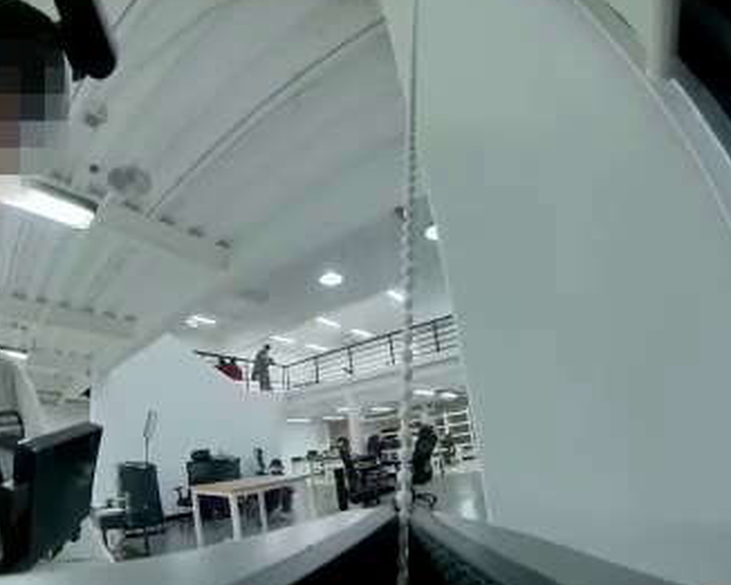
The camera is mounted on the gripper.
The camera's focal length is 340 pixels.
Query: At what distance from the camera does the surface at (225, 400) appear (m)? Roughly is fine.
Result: 4.6 m.
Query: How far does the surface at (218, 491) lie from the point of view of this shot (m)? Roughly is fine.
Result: 2.7 m.
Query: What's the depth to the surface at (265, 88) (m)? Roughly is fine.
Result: 1.4 m.
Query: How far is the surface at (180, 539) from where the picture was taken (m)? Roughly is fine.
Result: 3.1 m.
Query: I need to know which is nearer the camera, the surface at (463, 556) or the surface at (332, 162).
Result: The surface at (463, 556).
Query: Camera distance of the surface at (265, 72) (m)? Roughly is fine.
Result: 1.4 m.
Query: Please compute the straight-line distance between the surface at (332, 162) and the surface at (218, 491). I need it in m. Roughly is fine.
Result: 2.9 m.
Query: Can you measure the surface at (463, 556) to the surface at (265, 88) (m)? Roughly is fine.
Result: 1.8 m.
